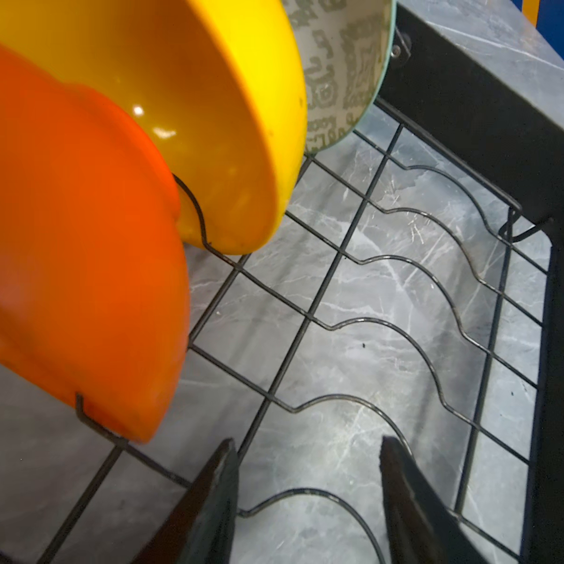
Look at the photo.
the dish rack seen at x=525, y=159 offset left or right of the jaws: 13.6 centimeters right
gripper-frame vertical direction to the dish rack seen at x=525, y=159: up
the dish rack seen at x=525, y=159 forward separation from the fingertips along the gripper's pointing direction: 15.2 centimeters
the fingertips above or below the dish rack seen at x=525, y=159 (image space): below
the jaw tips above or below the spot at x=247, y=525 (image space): above
